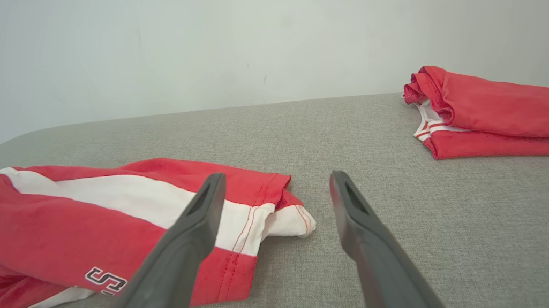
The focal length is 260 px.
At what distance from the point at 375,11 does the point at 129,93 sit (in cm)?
59.9

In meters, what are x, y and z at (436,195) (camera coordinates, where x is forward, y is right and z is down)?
(0.214, 0.138, 0.036)

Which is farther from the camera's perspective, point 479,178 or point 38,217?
point 479,178

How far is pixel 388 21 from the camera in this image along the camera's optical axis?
20.27 inches

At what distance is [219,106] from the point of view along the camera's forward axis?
66.0 centimetres

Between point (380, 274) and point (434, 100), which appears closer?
point (380, 274)

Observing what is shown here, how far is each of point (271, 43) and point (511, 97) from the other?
0.434 metres

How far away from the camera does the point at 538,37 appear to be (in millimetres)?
478

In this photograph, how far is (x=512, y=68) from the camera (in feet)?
1.676

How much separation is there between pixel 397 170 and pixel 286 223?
0.131m

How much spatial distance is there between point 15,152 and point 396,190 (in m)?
0.601

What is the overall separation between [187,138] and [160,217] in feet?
0.643

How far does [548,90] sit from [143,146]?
1.778ft

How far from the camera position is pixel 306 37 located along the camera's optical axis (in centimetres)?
55.4

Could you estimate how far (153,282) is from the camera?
0.063 meters

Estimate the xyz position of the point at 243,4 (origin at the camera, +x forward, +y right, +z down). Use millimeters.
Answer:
(543, -61, -299)

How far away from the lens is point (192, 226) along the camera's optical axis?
0.082 metres

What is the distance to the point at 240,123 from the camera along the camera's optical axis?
392 mm

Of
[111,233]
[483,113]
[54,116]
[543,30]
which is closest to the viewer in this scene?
[111,233]

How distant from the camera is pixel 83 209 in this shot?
195 millimetres

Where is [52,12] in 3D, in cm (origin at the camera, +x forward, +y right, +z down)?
(61.3, -50.3, -32.1)

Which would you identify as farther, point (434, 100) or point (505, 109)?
point (434, 100)

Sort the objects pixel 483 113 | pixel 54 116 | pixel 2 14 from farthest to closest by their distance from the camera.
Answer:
pixel 54 116
pixel 2 14
pixel 483 113
